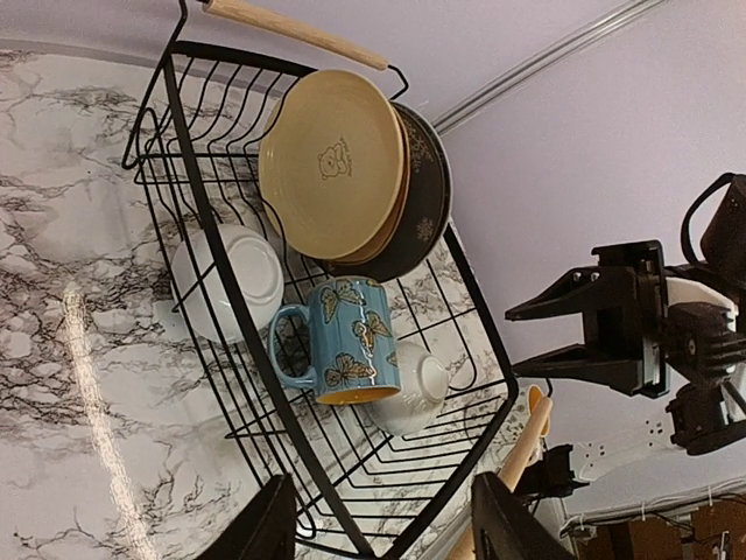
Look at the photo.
1. If the gripper were to line up with the blue mug, would it shift left or right?
1: right
2: left
2
2. Lateral offset, tool tip to the dark plate at (426,215)?
1: left 4 cm
2: right 4 cm
2
3. Does the pale yellow plate at (332,151) lie left or right of the jaws?
1: right
2: left
2
4. Do you know how far the fingertips are from the white bowl at (405,413)?
1: 10 cm
2: 34 cm
3: 18 cm
4: 5 cm
2
